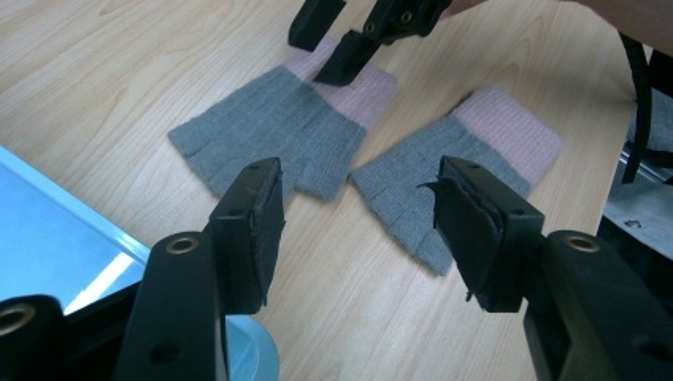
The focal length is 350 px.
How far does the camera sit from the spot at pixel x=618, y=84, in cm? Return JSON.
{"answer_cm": 33.0}
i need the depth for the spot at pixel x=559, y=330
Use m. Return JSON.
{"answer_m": 0.068}
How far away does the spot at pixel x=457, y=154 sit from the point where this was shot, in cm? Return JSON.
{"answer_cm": 26.2}
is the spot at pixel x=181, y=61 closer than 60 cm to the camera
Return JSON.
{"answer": true}
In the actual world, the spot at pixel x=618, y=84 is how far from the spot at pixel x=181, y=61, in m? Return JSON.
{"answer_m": 0.397}
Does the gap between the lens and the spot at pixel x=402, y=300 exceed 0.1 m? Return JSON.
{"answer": true}
